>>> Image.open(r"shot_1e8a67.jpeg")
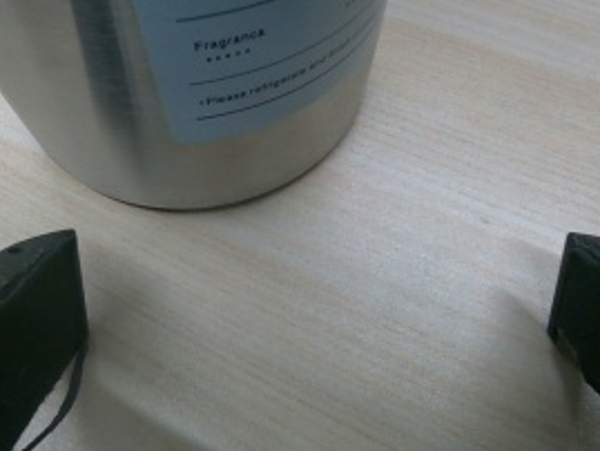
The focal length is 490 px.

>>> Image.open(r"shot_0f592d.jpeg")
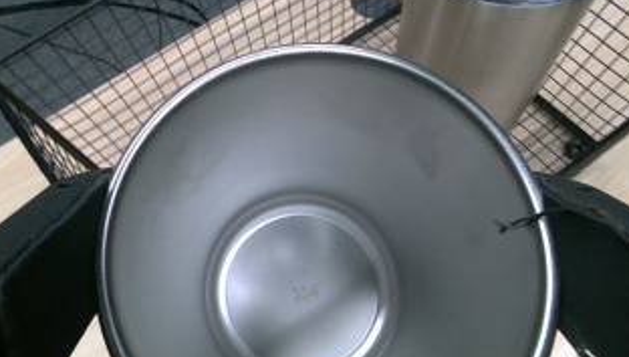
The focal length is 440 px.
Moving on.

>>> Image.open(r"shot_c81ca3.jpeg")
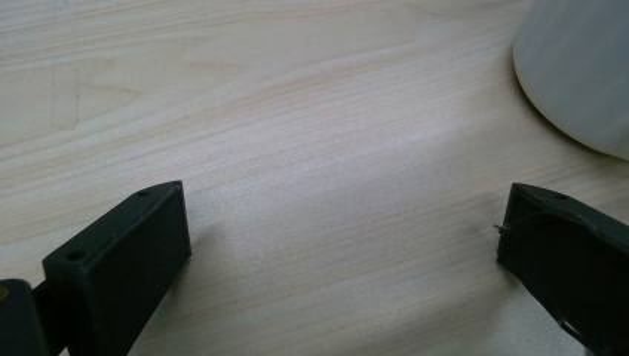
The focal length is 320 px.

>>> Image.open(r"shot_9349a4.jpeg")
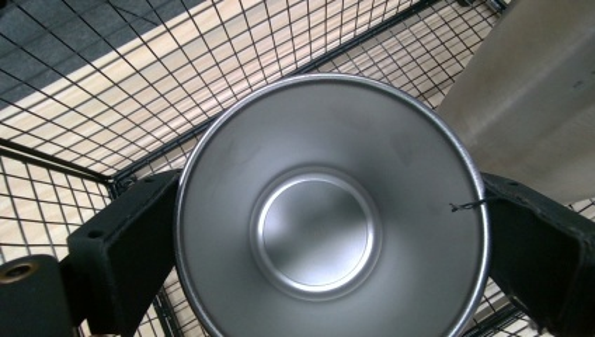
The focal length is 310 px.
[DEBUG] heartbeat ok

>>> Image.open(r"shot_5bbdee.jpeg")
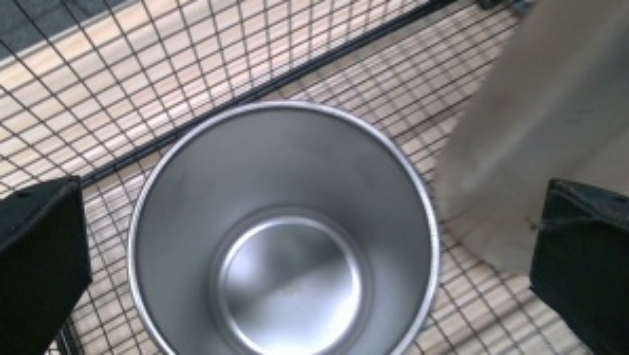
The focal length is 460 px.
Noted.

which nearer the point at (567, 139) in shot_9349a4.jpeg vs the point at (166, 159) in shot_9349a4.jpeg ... The point at (567, 139) in shot_9349a4.jpeg
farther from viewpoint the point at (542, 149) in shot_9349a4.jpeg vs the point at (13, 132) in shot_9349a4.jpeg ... The point at (13, 132) in shot_9349a4.jpeg
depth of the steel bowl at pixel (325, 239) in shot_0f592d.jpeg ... 12cm
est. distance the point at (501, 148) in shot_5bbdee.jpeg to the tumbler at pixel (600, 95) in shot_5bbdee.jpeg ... 5cm
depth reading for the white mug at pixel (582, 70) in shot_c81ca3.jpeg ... 10cm
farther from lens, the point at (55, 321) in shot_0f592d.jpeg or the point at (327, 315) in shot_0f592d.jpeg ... The point at (327, 315) in shot_0f592d.jpeg
